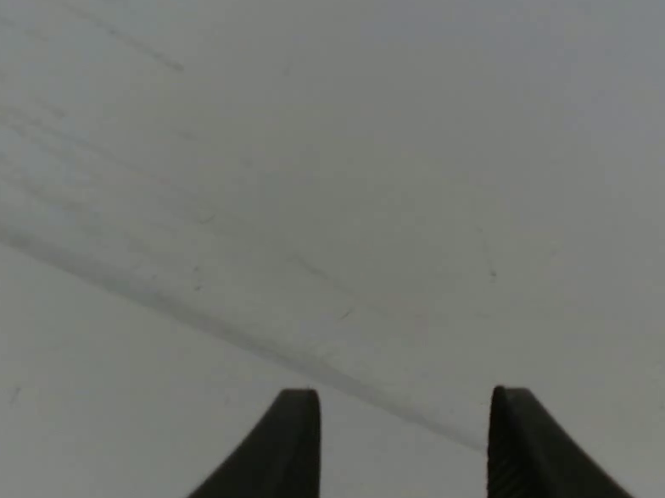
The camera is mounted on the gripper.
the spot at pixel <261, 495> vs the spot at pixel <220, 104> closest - the spot at pixel <261, 495>
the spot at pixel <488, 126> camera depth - 69.6 centimetres
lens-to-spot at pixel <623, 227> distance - 72.4 centimetres
